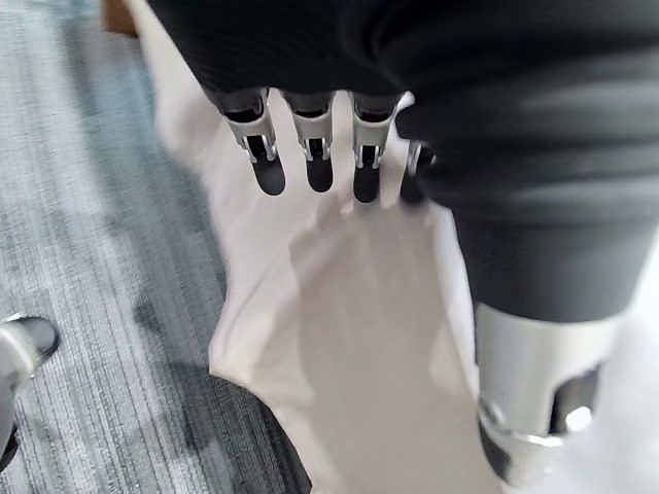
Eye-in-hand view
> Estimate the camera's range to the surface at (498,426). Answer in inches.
In this image, the depth of the surface at (498,426) is roughly 3.0 inches.
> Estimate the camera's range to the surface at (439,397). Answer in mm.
Seen from the camera, the surface at (439,397) lies at a depth of 201 millimeters.
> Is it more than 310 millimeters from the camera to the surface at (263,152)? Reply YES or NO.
NO
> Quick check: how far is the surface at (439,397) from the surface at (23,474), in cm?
The actual distance between the surface at (439,397) and the surface at (23,474) is close to 77.1 centimeters.
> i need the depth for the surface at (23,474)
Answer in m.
The surface at (23,474) appears at a camera distance of 0.538 meters.
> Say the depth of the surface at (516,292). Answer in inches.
The range from the camera to the surface at (516,292) is 2.4 inches.
